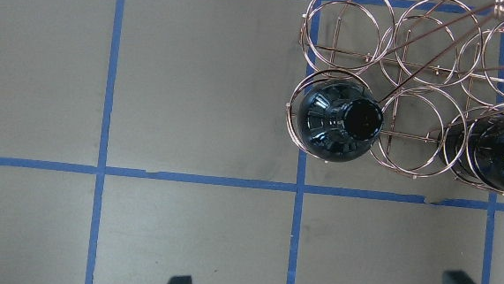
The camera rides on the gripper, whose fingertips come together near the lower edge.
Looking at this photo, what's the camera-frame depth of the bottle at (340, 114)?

25.8 centimetres.

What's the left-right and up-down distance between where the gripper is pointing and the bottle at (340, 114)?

2.3 centimetres right; 6.0 centimetres up.

